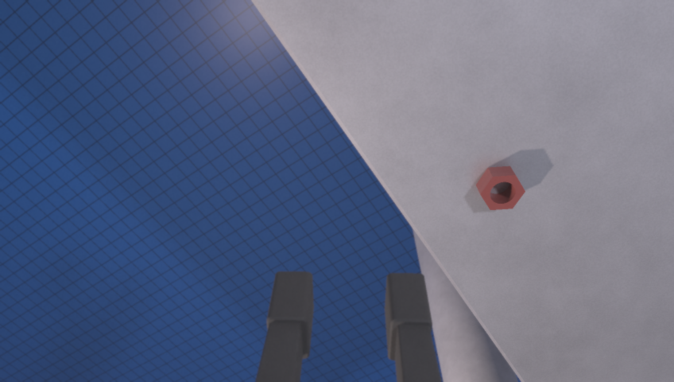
From where this photo was taken, how far away is the nut at x=505, y=196?
A. 0.4 meters B. 0.2 meters C. 0.8 meters
B. 0.2 meters
I'd like the distance from the camera to point x=237, y=288.
A. 2.7 meters B. 1.3 meters
B. 1.3 meters
How far away from the viewer does point x=245, y=237 sit?
A. 5.2 meters B. 2.6 meters C. 1.3 meters
C. 1.3 meters
Determine whether point x=207, y=320 is positioned at a distance of less than 0.7 meters from the camera.
A. No B. Yes
A. No
What's nearer the camera in this picture, point x=482, y=240 or point x=385, y=215?
A. point x=385, y=215 B. point x=482, y=240
B. point x=482, y=240
